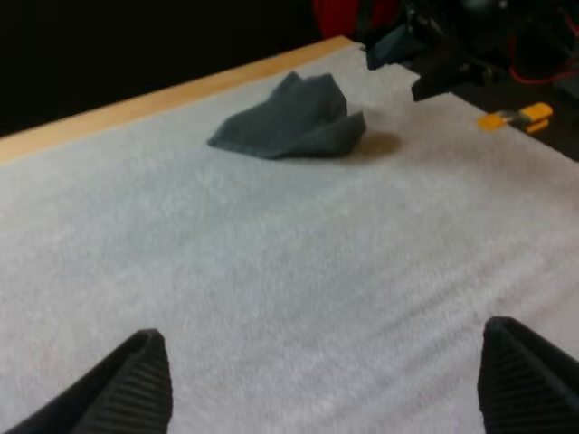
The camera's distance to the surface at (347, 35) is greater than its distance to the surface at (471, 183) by 388 millimeters.
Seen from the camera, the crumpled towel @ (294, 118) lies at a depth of 726 millimeters.
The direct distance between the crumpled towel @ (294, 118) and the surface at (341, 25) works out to 396 millimeters.
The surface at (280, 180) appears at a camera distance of 657 millimeters.
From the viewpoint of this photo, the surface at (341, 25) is 1035 millimeters away.
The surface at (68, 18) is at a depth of 804 millimeters.
